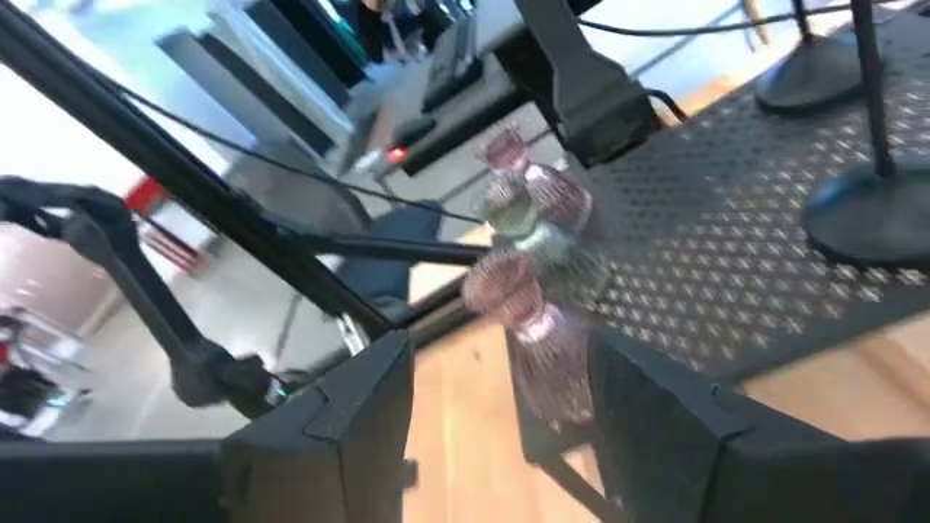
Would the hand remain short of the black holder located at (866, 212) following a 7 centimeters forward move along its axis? yes
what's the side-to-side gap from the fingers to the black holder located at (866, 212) right: 18.9 centimeters
